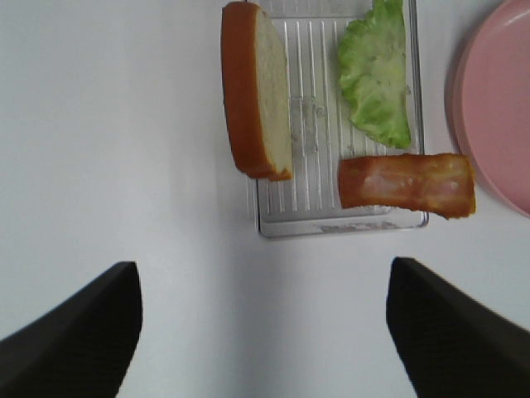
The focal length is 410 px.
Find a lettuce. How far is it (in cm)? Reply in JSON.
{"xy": [373, 82], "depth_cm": 30.9}
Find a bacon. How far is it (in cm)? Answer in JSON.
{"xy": [427, 182], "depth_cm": 30.7}
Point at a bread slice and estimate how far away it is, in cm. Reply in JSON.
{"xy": [252, 51], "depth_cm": 22.0}
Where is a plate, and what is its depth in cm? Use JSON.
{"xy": [492, 80], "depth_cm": 37.3}
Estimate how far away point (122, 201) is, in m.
0.33
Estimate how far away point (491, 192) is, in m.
0.36
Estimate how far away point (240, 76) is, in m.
0.22
